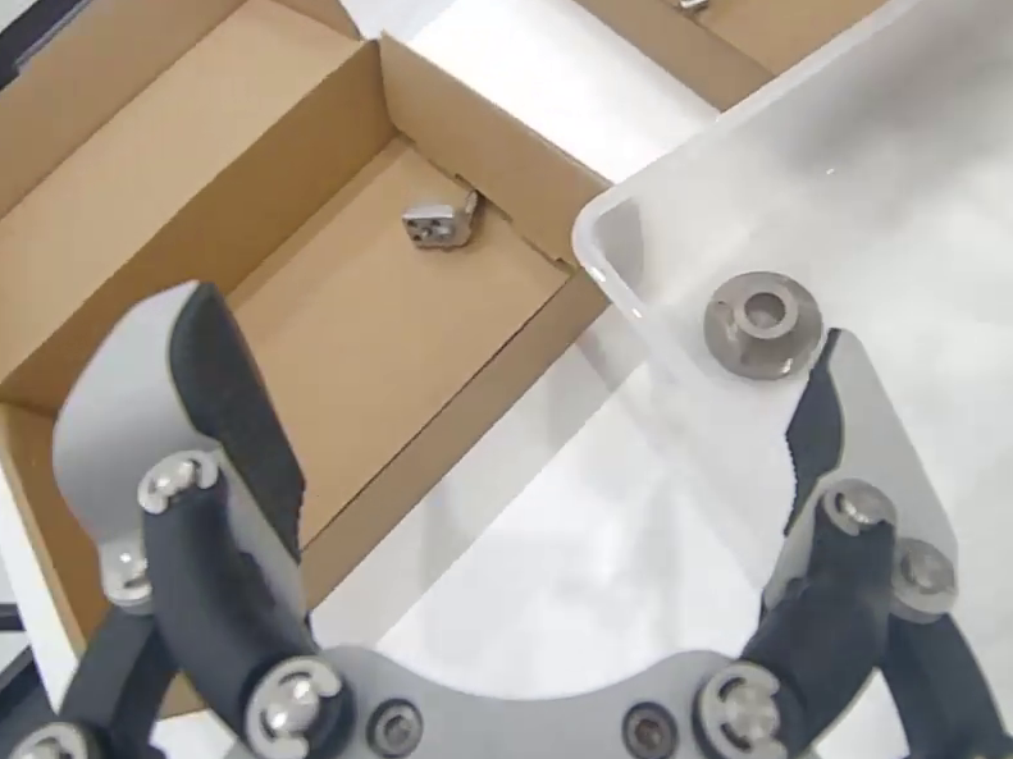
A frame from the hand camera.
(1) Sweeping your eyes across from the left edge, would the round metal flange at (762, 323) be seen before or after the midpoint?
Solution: After
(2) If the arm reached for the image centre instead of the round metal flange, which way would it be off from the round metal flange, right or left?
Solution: Left
